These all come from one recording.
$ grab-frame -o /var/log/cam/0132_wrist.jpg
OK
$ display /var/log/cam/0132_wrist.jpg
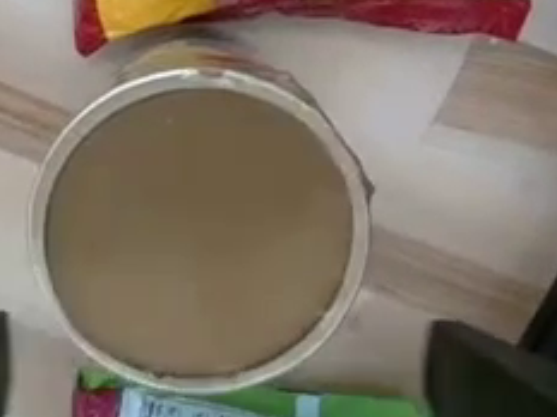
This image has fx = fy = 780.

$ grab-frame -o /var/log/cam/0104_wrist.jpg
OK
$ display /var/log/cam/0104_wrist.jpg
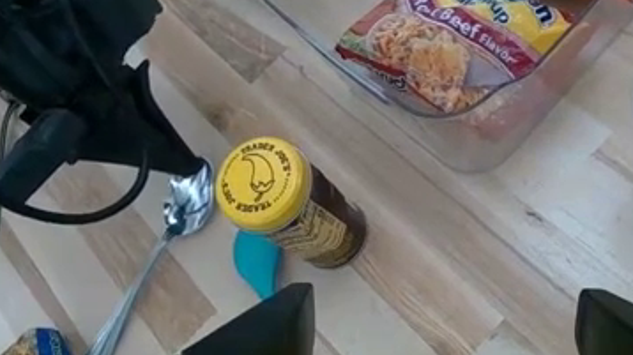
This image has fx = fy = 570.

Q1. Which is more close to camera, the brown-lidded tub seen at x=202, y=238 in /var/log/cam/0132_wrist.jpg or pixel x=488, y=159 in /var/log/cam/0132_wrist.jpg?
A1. the brown-lidded tub seen at x=202, y=238 in /var/log/cam/0132_wrist.jpg

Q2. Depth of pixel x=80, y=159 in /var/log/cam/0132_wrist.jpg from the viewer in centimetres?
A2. ~12.7 cm

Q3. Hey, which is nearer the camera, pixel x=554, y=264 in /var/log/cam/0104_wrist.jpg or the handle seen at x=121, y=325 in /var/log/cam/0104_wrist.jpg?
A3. pixel x=554, y=264 in /var/log/cam/0104_wrist.jpg

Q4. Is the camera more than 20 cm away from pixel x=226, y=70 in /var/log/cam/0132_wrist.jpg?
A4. no

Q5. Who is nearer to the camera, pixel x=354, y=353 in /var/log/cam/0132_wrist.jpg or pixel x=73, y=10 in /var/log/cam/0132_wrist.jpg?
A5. pixel x=73, y=10 in /var/log/cam/0132_wrist.jpg

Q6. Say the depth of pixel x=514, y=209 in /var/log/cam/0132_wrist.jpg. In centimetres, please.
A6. ~25.7 cm

